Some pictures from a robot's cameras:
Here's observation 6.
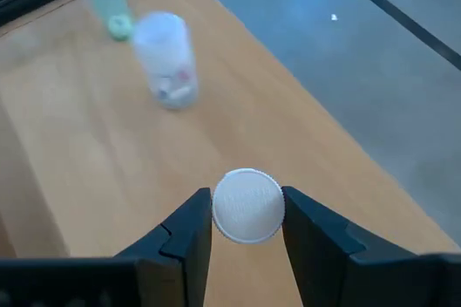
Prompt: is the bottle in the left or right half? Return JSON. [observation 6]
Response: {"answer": "left"}

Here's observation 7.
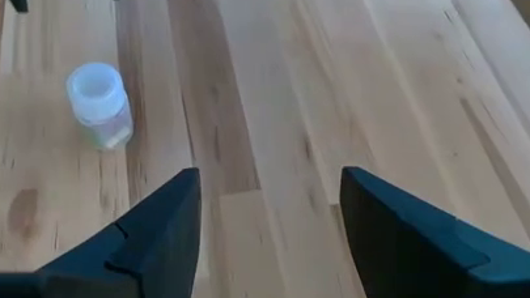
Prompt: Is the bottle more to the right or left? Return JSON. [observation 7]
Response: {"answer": "left"}

